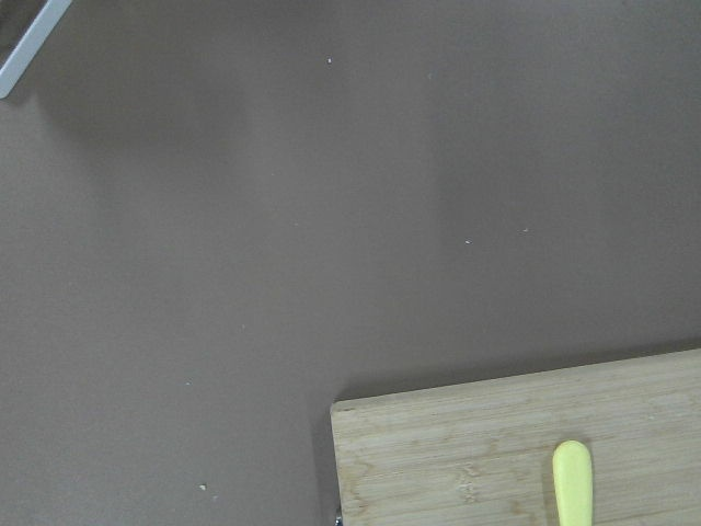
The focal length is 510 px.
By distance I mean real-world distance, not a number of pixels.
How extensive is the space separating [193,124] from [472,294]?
0.632ft

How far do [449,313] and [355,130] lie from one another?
122 mm

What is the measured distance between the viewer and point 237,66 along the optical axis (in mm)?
300

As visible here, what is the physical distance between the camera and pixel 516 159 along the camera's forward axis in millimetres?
307

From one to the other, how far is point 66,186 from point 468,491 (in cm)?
28.7

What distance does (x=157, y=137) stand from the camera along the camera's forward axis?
0.973 ft

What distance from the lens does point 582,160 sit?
30.9 cm

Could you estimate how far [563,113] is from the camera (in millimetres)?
309

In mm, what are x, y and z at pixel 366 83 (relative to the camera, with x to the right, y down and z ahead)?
(9, -108, 303)

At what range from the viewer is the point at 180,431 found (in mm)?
295

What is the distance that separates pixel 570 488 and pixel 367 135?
0.230 m

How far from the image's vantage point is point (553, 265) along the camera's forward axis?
0.307 metres

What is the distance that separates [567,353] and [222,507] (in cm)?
22.3

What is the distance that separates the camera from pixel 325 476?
0.979 ft

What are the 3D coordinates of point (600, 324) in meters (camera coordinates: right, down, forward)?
(0.151, 0.036, 0.308)

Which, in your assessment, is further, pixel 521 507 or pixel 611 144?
pixel 611 144

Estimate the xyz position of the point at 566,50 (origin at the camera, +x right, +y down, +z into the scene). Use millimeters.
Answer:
(131, -131, 309)

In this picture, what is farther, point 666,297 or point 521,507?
point 666,297

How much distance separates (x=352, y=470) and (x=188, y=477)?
0.096m

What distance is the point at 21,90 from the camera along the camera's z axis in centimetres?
29.3
